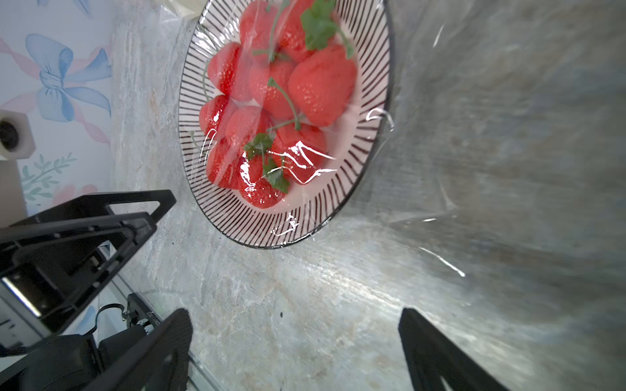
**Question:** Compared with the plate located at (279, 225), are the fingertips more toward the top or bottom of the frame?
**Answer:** The fingertips are nearer the bottom of the frame than the plate located at (279, 225).

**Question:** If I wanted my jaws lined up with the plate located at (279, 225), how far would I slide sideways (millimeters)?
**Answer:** Looks like 17 mm left.

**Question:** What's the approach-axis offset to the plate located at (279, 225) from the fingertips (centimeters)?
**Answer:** About 7.6 cm, forward only.

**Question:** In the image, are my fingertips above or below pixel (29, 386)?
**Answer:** In the image, the fingertips are above pixel (29, 386).

